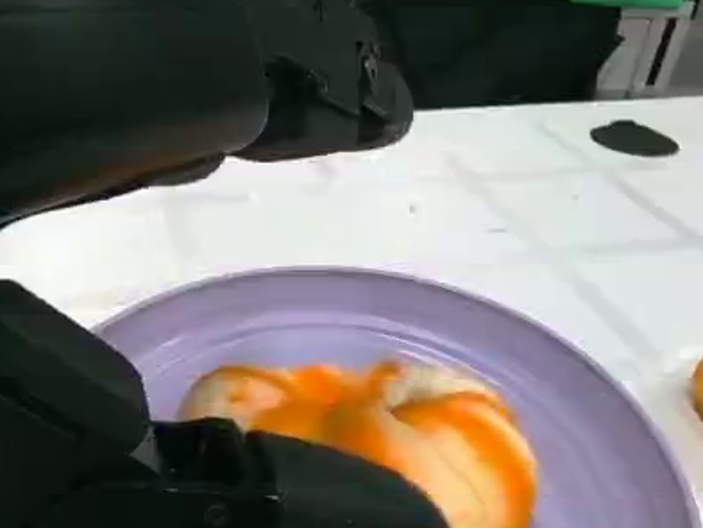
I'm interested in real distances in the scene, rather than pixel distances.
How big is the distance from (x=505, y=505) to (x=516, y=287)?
17.8 cm

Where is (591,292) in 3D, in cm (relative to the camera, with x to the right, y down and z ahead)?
(11.4, 1.4, 35.0)

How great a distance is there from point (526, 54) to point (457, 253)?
17.43 inches

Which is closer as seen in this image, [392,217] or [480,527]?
[480,527]

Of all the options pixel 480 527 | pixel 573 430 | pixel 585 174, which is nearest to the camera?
pixel 480 527

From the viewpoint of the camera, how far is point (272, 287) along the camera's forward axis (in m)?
0.280

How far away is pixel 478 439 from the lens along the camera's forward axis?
18.7cm

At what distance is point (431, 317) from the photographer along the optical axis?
282 mm

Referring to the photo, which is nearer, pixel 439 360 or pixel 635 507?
pixel 635 507

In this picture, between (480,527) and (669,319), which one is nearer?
(480,527)

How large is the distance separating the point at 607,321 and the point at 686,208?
0.502 feet

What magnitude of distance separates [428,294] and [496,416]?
94 mm

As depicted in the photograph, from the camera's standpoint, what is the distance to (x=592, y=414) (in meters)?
0.244

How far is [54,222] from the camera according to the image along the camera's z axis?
0.367 meters

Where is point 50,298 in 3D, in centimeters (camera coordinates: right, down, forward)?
(-13.6, 1.5, 30.7)

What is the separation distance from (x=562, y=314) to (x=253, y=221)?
16.6cm

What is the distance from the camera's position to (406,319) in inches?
11.18

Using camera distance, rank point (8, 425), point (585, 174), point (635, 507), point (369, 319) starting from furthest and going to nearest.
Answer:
1. point (585, 174)
2. point (369, 319)
3. point (635, 507)
4. point (8, 425)

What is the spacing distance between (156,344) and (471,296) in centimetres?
12.2

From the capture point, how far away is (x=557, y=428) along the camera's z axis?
247 millimetres

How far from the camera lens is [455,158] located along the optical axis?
482 millimetres

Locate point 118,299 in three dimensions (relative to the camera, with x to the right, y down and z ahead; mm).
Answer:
(-105, 16, 310)

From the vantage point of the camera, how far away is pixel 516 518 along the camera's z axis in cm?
18.5
